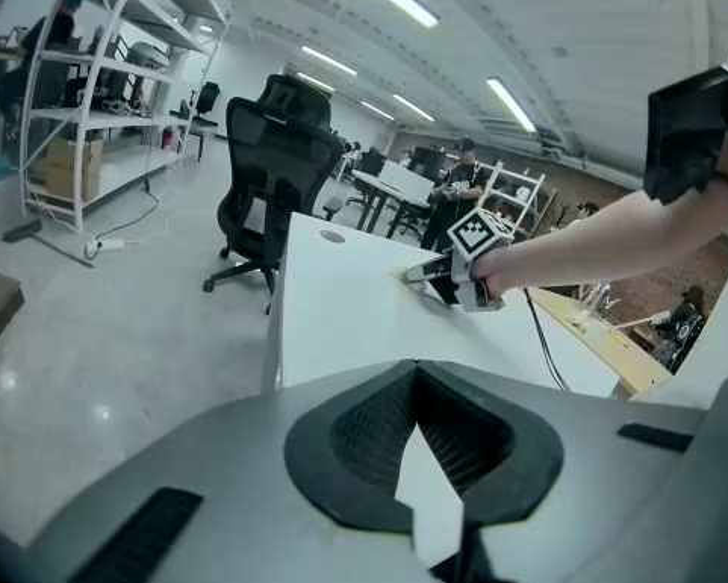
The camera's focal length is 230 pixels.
<question>What distance is the black office chair at [265, 177] from the camera at? Give it in m. Number only.</question>
<answer>0.87</answer>
<question>How far off is the spot at [494, 73] from whoever took this picture? Give it in m. Number only.</question>
<answer>1.95</answer>
<question>Of the two, the spot at [506, 65] and the spot at [345, 165], which one is farther back?</question>
<answer>spot at [345, 165]</answer>
<question>The spot at [518, 124] and the spot at [413, 109]: which one is nearer to the camera?</question>
<answer>spot at [518, 124]</answer>
